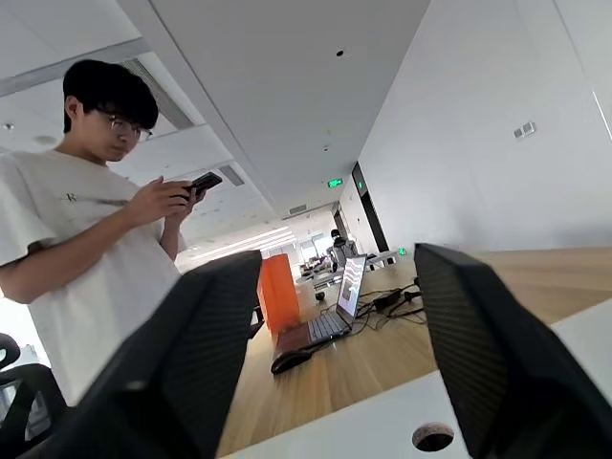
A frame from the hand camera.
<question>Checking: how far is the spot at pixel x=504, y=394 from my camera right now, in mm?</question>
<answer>Estimated at 61 mm.</answer>
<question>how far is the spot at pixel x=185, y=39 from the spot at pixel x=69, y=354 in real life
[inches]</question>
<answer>They're about 52.9 in apart.</answer>
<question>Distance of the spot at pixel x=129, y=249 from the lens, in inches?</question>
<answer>Estimated at 30.6 in.</answer>
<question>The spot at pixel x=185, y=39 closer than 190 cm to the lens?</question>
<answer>Yes.</answer>
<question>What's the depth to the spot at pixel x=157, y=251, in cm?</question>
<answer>The camera is 84.8 cm from the spot at pixel x=157, y=251.</answer>
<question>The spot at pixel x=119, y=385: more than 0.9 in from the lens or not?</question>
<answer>Yes.</answer>
